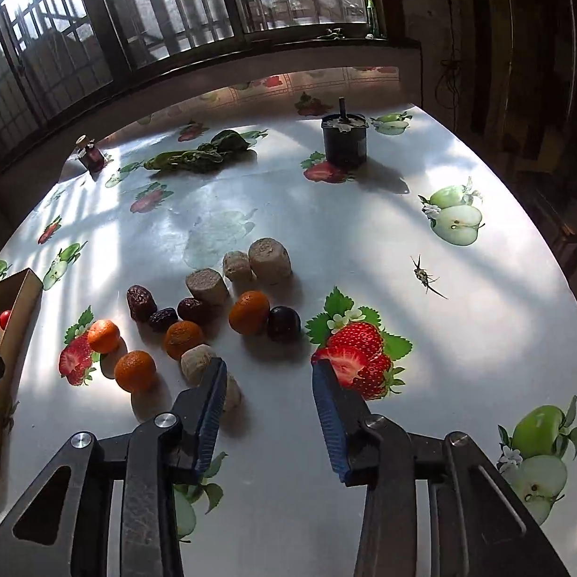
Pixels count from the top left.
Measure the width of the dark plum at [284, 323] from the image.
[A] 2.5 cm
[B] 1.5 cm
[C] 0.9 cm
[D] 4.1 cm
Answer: A
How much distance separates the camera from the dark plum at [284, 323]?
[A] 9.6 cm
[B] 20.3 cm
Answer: B
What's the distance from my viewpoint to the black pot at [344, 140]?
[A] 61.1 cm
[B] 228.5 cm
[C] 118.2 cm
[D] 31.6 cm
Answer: D
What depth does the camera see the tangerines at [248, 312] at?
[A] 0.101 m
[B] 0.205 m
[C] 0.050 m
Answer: B
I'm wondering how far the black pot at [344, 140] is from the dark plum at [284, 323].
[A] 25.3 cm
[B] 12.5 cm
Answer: A
